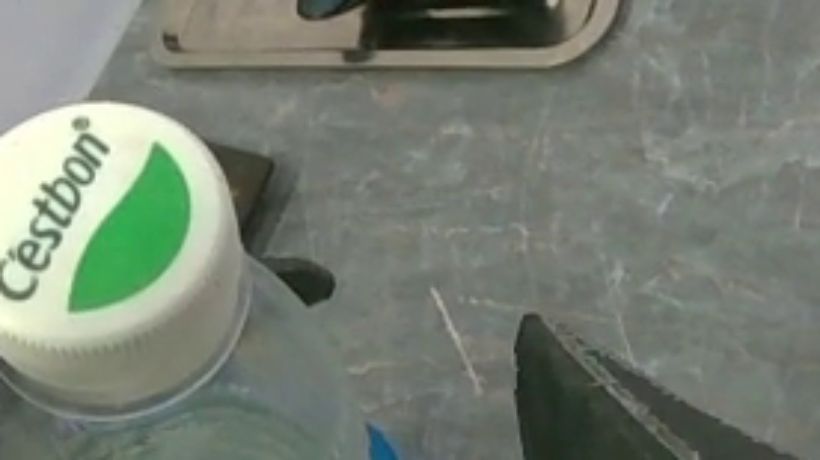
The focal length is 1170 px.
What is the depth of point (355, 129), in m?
0.703
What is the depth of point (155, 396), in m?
0.130
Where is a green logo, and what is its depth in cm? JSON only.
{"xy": [135, 241], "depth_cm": 12.5}
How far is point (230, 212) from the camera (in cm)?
12.9
